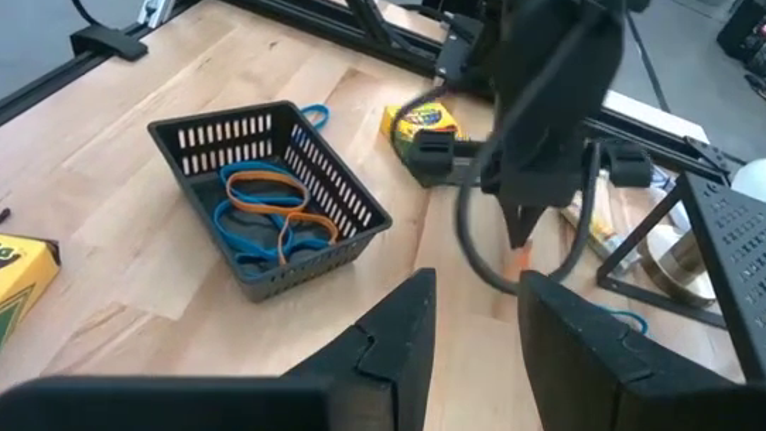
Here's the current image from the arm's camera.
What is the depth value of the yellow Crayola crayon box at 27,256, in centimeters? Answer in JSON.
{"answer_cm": 26}
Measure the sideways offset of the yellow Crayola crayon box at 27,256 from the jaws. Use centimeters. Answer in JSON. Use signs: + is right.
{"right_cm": -25}
